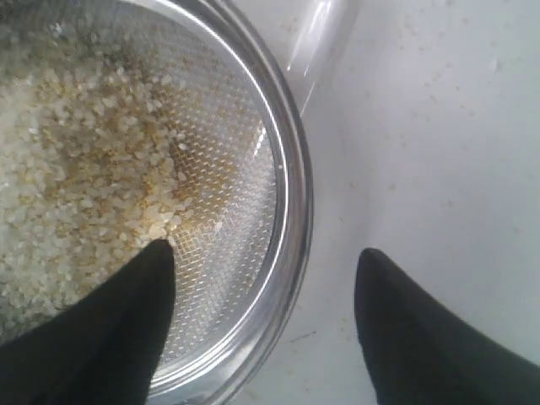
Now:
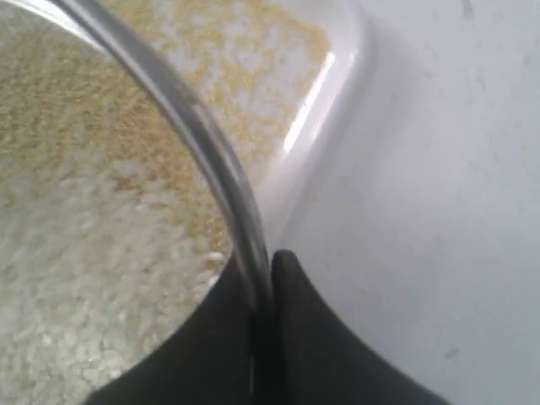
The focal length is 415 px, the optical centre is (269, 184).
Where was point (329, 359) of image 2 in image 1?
on the gripper
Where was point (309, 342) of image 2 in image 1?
on the gripper
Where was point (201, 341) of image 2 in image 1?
on the gripper
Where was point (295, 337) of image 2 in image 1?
on the gripper
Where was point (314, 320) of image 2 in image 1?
on the gripper
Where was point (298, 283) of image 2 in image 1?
on the gripper
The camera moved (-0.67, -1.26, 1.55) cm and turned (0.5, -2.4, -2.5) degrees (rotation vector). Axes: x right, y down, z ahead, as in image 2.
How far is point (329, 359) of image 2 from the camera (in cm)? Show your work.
Same point in image 1: it moves with the camera, so can't triangulate
Depth by eye ≈ 7.3 cm
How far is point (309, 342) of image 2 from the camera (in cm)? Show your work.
Same point in image 1: it moves with the camera, so can't triangulate
Depth by eye ≈ 7.8 cm
